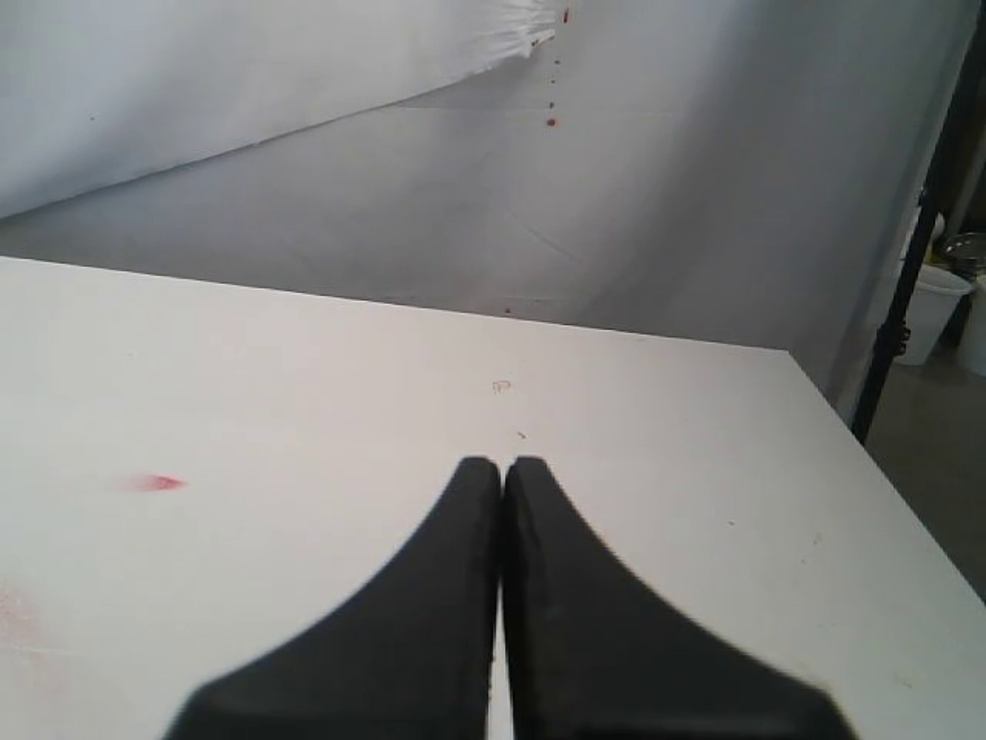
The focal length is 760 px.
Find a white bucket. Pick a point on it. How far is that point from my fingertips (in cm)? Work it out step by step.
Where the fingertips would meet: pixel (501, 553), depth ≈ 12.0 cm
White bucket: pixel (940, 289), depth ≈ 242.6 cm
Forward = object depth − fingertip depth = 242.6 − 12.0 = 230.6 cm
Right of the fingertips ≈ 142.0 cm
Down from the fingertips ≈ -19.5 cm
Total distance = √(forward² + right² + down²) = √(230.6² + 142.0² + (-19.5)²) = 271.5 cm
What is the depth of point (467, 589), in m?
0.08
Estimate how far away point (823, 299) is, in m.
1.03
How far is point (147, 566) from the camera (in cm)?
38.8
